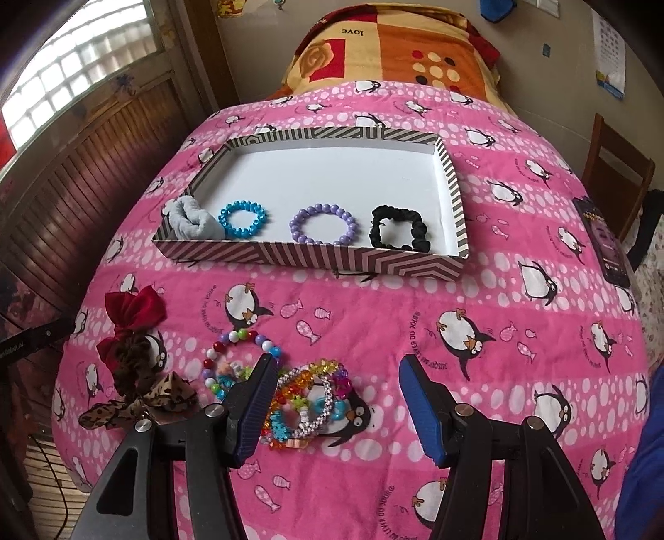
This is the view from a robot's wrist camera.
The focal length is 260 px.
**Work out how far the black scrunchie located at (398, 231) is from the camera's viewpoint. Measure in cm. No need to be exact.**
24

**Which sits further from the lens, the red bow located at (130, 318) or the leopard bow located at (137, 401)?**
red bow

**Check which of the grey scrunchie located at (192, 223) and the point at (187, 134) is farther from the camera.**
point at (187, 134)

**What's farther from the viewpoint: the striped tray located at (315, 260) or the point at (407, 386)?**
striped tray located at (315, 260)

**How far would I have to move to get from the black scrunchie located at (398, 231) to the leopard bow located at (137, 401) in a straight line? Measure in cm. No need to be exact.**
30

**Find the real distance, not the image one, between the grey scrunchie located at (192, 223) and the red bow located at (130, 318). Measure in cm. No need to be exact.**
12

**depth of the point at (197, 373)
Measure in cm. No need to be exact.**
19

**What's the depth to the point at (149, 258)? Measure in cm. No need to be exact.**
27

